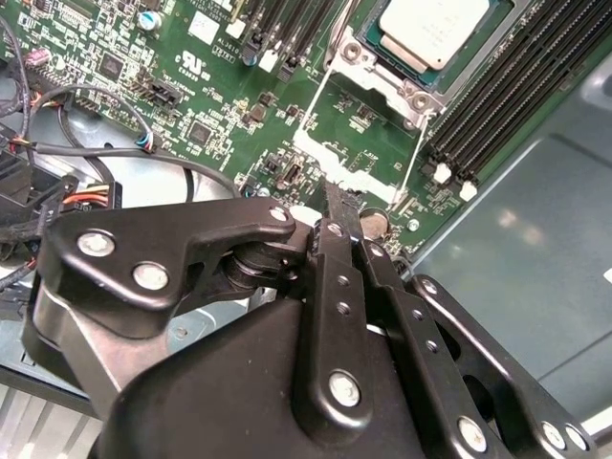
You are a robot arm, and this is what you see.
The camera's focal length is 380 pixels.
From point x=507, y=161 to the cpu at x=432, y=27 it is 9.3 centimeters.
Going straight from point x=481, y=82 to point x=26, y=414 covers 50.3 centimeters.
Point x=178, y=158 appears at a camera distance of 22.7 centimeters.
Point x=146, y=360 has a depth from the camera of 6.6 centimeters.
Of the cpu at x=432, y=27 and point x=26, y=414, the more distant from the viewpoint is point x=26, y=414.
